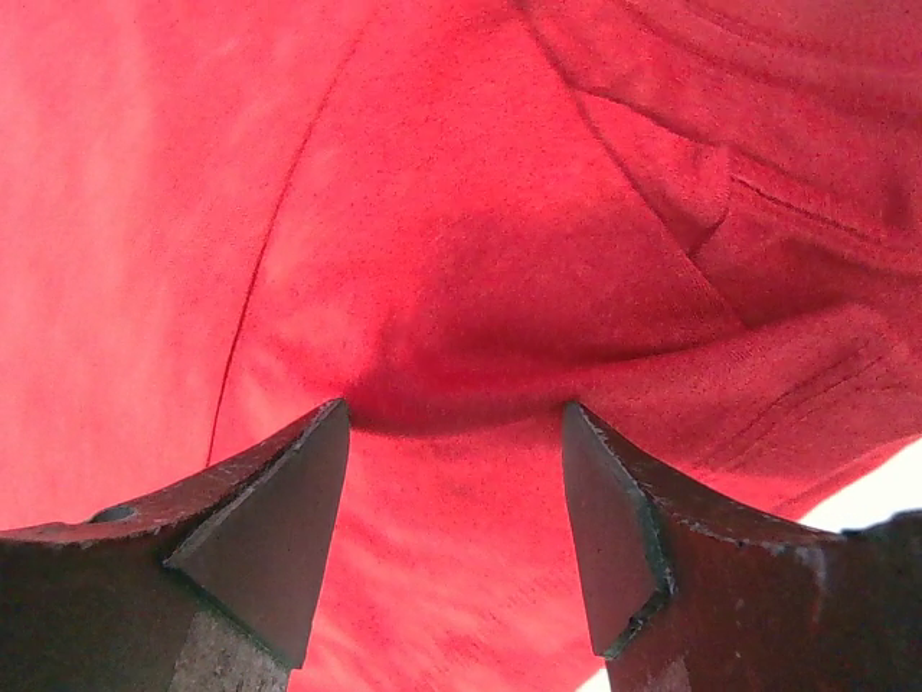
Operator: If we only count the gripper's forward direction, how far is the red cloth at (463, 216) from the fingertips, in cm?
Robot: about 3.0 centimetres
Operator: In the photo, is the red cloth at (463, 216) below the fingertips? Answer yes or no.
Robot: no
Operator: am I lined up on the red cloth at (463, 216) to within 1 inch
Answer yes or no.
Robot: no
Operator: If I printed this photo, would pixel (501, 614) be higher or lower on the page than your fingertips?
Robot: lower
